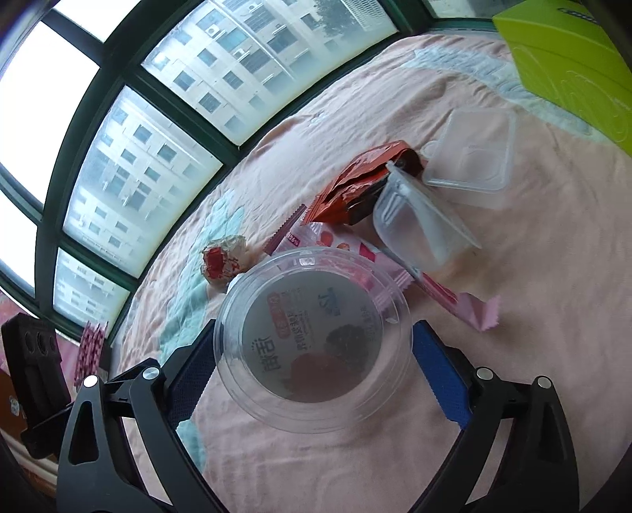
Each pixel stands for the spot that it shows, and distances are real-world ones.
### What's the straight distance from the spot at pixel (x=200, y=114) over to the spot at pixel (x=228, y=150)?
12.3cm

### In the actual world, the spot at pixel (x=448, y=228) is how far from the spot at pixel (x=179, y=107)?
59.7cm

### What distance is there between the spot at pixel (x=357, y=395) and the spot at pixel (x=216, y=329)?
7.1cm

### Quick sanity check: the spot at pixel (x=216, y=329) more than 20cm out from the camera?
no

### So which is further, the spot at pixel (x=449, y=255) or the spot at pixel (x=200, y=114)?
the spot at pixel (x=200, y=114)

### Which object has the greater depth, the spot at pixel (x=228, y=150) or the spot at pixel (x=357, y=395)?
the spot at pixel (x=228, y=150)

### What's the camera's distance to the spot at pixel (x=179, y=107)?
42.0cm

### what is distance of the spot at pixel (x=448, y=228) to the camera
10.7cm

